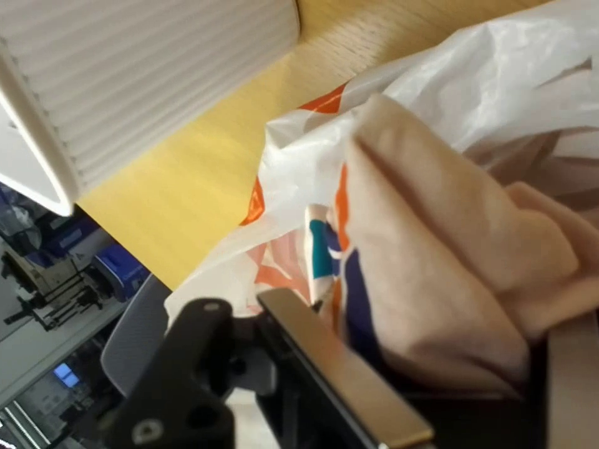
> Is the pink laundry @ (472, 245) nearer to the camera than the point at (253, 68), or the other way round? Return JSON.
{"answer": "pink laundry @ (472, 245)"}
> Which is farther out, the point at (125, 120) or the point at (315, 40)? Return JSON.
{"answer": "point at (315, 40)"}
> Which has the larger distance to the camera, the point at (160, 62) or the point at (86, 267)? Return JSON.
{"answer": "point at (86, 267)"}
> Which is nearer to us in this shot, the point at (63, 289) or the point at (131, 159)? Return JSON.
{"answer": "point at (131, 159)"}
